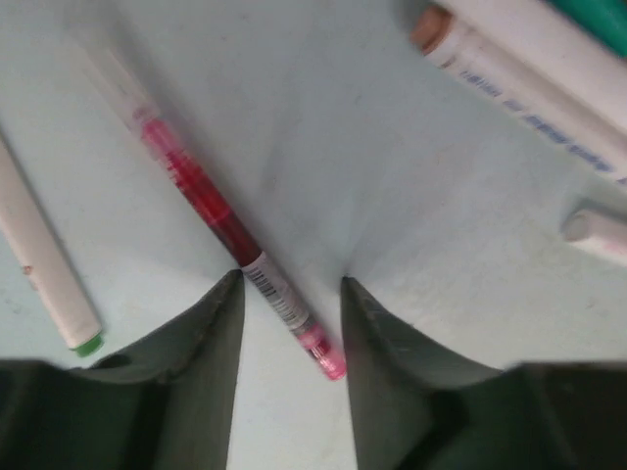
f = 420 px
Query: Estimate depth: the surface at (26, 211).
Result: 13.3 cm.
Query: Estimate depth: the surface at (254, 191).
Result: 13.8 cm.
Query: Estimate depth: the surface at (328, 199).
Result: 13.9 cm.
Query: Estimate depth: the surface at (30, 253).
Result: 13.4 cm.
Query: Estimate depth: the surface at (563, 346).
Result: 16.5 cm.
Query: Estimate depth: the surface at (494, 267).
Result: 15.1 cm.
